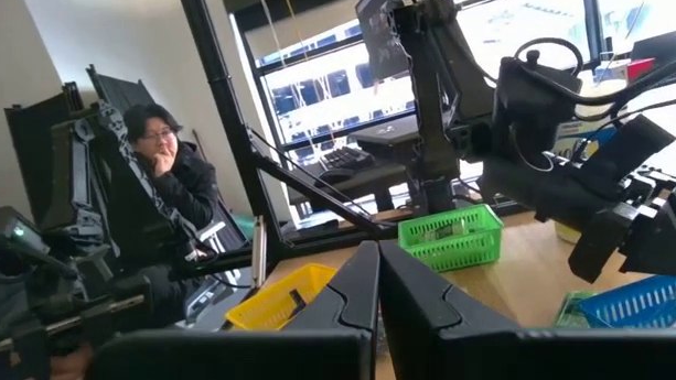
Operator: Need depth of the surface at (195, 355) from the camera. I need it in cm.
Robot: 3.4 cm
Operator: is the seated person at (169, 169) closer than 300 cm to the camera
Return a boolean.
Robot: true
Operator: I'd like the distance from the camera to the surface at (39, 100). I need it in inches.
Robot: 93.3 in
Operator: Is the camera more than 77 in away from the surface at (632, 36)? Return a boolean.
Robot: true
